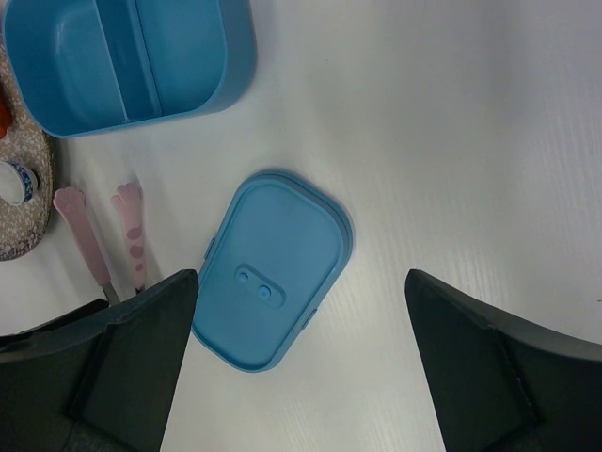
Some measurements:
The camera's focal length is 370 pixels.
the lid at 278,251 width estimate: 98 millimeters.
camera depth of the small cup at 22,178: 330 millimeters.
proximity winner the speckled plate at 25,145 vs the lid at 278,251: The lid.
